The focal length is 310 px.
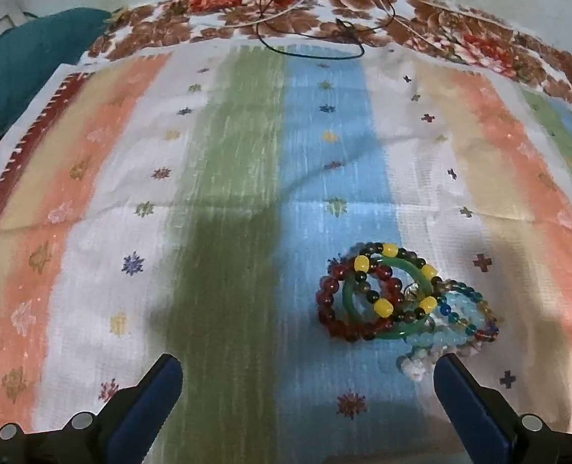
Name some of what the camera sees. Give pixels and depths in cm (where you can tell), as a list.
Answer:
- green bangle (392, 334)
- striped cloth (228, 202): 29.5 cm
- dark red bead bracelet (338, 302)

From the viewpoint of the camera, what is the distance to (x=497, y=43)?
559mm

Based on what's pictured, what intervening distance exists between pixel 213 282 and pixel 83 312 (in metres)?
0.126

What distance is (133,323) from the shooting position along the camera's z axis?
22.3 centimetres

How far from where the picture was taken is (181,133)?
35.6 cm

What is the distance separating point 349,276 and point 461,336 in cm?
10.9

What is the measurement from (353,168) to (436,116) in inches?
7.41

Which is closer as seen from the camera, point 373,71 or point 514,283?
point 514,283

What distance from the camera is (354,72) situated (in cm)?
44.3

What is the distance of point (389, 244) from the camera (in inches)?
10.13

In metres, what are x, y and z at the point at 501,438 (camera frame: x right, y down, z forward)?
(0.054, 0.051, 0.051)

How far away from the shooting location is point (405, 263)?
250 millimetres

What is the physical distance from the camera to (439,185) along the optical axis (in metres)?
0.306

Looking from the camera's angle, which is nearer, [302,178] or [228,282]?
[228,282]

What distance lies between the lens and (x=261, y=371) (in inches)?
8.12

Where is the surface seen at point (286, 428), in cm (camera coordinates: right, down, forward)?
(-0.2, 13.4, 18.2)

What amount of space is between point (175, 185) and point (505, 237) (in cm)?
35.2

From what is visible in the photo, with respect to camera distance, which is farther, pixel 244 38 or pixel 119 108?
pixel 244 38
